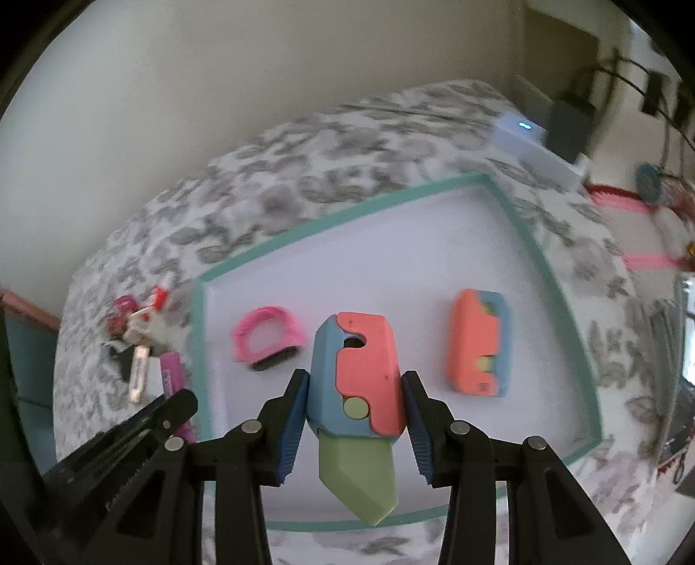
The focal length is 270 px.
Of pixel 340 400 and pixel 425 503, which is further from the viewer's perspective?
pixel 425 503

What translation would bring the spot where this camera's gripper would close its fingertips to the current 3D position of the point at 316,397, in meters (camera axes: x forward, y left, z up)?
(-0.025, 0.016, 0.000)

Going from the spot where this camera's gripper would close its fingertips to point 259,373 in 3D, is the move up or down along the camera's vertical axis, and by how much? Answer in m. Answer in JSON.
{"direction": "down", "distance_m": 0.021}

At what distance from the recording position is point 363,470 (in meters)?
0.09

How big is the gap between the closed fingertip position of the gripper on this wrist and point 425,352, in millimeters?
75

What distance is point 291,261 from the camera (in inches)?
9.52

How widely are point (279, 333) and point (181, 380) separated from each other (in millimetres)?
93

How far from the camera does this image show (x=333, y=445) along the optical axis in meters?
0.10

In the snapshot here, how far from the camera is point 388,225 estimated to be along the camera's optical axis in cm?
22.6

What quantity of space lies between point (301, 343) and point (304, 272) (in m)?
0.07

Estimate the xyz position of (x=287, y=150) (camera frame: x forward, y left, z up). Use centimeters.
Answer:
(31.7, 9.0, 21.6)

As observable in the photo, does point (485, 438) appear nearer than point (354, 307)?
Yes

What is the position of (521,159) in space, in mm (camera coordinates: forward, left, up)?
(217, -185, 160)

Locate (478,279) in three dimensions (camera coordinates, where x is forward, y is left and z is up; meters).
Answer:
(0.190, -0.097, 0.021)

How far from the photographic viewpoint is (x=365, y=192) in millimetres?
250

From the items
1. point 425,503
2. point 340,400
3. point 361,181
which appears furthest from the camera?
point 361,181

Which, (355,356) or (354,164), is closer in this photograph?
(355,356)

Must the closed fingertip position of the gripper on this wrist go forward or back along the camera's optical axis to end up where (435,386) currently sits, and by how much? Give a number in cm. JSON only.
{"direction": "forward", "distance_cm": 4.4}

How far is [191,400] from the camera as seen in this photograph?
0.14m

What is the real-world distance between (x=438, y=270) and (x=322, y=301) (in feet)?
0.32

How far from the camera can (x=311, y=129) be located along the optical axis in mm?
321

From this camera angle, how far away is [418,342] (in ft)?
0.61

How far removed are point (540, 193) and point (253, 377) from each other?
1.061 feet

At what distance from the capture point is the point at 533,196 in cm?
20.1

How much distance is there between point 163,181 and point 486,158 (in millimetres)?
587

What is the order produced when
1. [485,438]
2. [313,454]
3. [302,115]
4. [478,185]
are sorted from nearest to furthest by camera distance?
[485,438] → [313,454] → [478,185] → [302,115]
